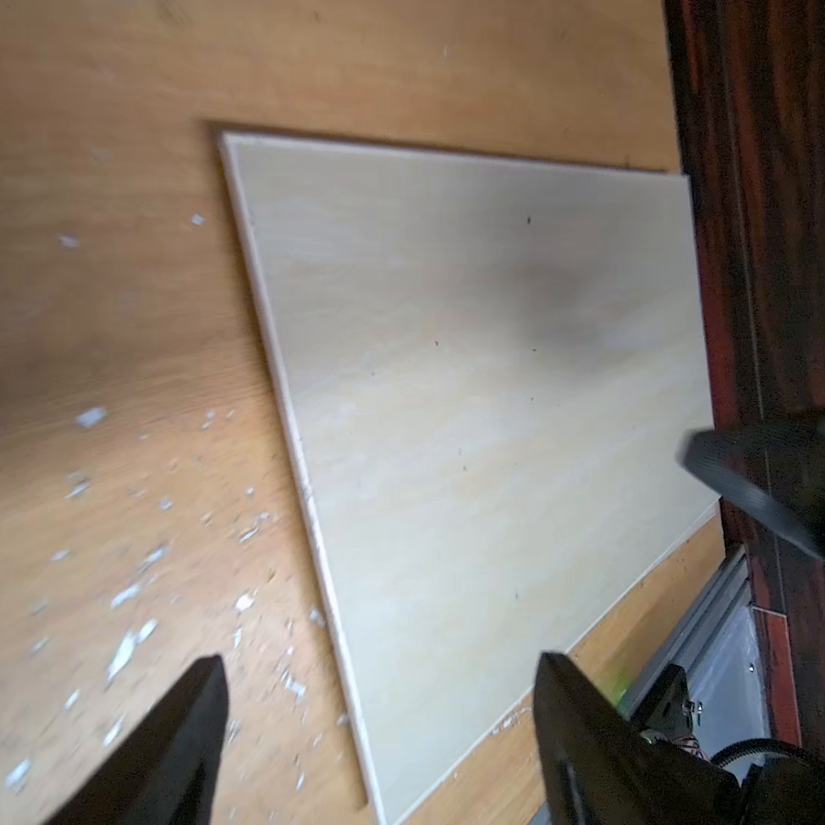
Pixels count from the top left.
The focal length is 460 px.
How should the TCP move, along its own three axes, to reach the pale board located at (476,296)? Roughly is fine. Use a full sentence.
Seen from the gripper's frame, the fingertips reach the pale board by moving 2 inches to the right, 1 inch up and 8 inches forward.
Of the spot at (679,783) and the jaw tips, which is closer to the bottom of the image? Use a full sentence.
The spot at (679,783) is closer to the bottom edge than the jaw tips.
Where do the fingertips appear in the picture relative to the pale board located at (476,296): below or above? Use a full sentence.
The fingertips appear below the pale board located at (476,296) in the picture.
